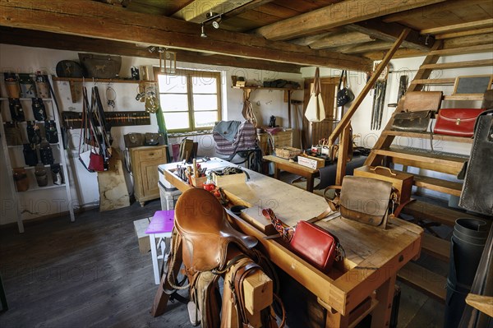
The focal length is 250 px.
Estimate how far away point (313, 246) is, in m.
1.080
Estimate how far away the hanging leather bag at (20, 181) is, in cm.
325.2
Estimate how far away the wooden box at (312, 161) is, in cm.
307.6
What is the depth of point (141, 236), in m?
2.715
